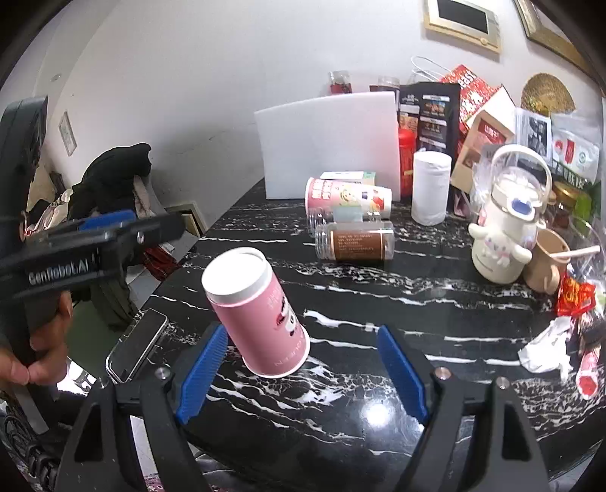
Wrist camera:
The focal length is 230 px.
### Depth reading at pixel column 291, row 82?
A) 57 centimetres B) 98 centimetres C) 19 centimetres D) 33 centimetres
A) 57 centimetres

### Estimate the camera's range to pixel column 354, row 414.
A) 20 centimetres B) 10 centimetres
A) 20 centimetres

### Tell which is farther away: pixel column 399, row 299 or pixel column 339, row 87.
A) pixel column 339, row 87 B) pixel column 399, row 299
A) pixel column 339, row 87

### How far from the camera would you say pixel column 463, row 422 is?
A) 15 centimetres B) 9 centimetres
A) 15 centimetres

### Quick one: how much further out is pixel column 333, row 82 than pixel column 328, row 302?
A) 13 centimetres B) 18 centimetres
B) 18 centimetres

### Can you measure pixel column 463, row 422 to pixel column 291, row 82?
A) 174 centimetres B) 87 centimetres C) 350 centimetres
B) 87 centimetres

### Tell me the distance between pixel column 333, row 82 and pixel column 354, row 414.
A) 73 centimetres B) 145 centimetres
A) 73 centimetres

